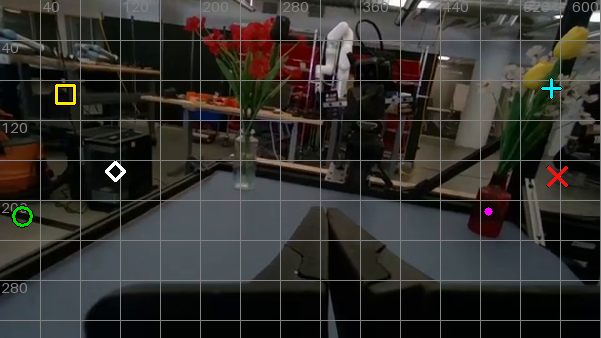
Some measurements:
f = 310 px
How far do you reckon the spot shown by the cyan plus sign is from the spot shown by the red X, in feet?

The distance separating the spot shown by the cyan plus sign and the spot shown by the red X is roughly 18.3 feet.

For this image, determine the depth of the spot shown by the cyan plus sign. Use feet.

Along the camera's viewing axis, the spot shown by the cyan plus sign is 1.6 feet out.

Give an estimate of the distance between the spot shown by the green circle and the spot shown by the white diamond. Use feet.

The 3D distance between the spot shown by the green circle and the spot shown by the white diamond comes to 2.0 feet.

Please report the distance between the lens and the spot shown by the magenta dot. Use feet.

The spot shown by the magenta dot sits 2.0 feet from the camera.

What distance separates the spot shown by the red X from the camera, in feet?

The estimated depth of the spot shown by the red X from the camera is 15.5 feet.

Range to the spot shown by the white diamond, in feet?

Along the camera's viewing axis, the spot shown by the white diamond is 7.2 feet out.

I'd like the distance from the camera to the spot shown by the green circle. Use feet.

The distance between the camera and the spot shown by the green circle comes out to 6.6 feet.

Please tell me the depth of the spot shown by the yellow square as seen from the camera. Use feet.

The spot shown by the yellow square appears at a camera distance of 10.5 feet.

